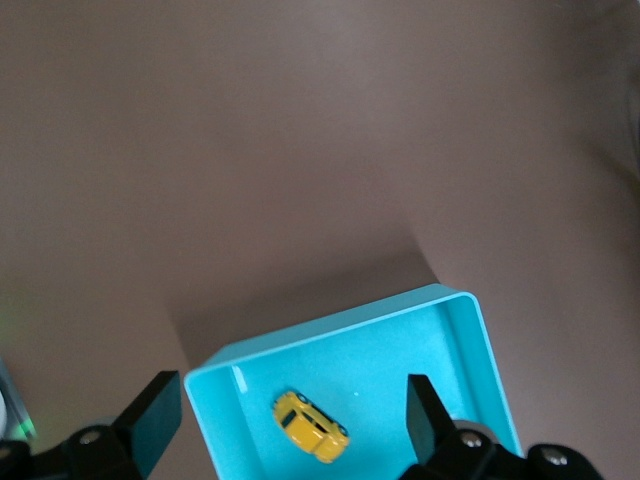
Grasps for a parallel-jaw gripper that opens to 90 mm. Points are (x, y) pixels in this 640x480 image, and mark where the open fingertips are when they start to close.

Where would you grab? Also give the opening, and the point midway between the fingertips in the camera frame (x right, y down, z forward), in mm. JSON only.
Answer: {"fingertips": [[310, 459], [321, 399]], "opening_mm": 85, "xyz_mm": [-8, 246, 504]}

